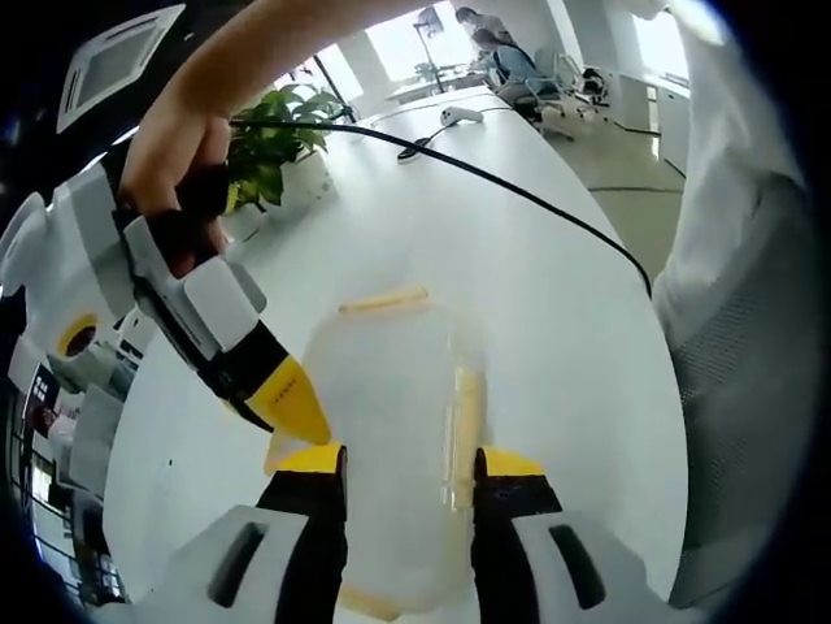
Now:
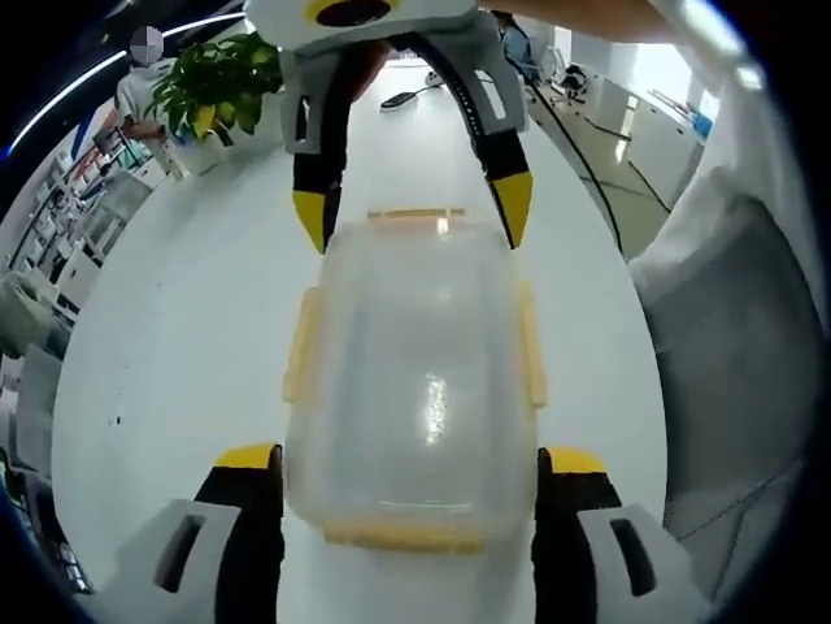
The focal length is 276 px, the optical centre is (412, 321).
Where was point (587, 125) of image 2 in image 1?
[617, 129]
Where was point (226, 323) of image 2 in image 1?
hidden
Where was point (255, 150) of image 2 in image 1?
[287, 216]
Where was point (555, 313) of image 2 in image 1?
[555, 375]
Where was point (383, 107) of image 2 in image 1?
[400, 159]
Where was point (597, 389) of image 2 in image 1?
[599, 457]
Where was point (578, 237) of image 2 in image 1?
[591, 276]
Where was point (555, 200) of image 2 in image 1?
[566, 236]
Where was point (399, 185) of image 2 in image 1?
[408, 247]
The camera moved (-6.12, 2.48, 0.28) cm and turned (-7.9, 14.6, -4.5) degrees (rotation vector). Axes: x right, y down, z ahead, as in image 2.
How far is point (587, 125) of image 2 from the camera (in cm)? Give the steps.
In image 1: (617, 129)
Lens distortion: too large to triangulate
Depth ≈ 218.5 cm
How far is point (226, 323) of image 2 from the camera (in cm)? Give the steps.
In image 1: hidden, so can't triangulate
Depth ≈ 22.8 cm
